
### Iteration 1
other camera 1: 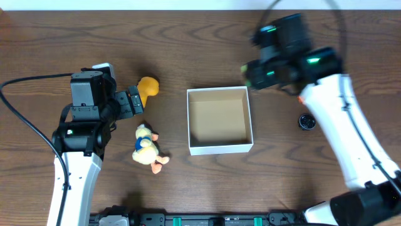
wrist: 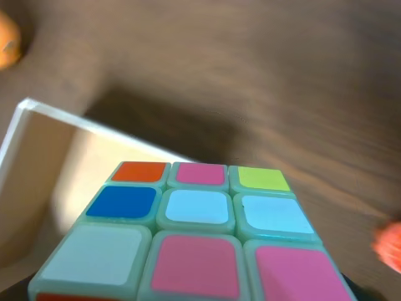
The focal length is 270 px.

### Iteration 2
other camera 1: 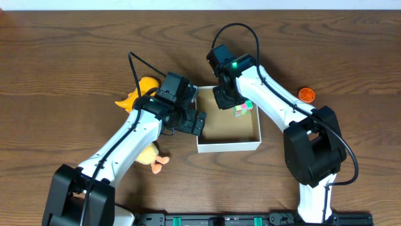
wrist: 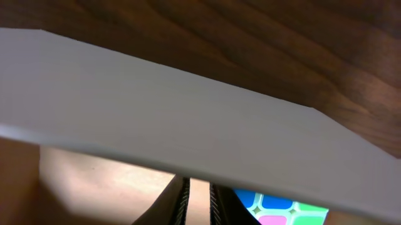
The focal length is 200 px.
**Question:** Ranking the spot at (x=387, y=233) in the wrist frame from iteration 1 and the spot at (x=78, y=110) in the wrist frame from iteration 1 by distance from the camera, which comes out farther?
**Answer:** The spot at (x=78, y=110) in the wrist frame from iteration 1 sits farther back.

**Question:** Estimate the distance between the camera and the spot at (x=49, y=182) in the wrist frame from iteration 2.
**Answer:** I'd estimate 16.0cm.

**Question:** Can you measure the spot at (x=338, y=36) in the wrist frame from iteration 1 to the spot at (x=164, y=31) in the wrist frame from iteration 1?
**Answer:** ~20.5cm

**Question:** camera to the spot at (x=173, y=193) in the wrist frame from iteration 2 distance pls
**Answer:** Looks like 7.3cm.

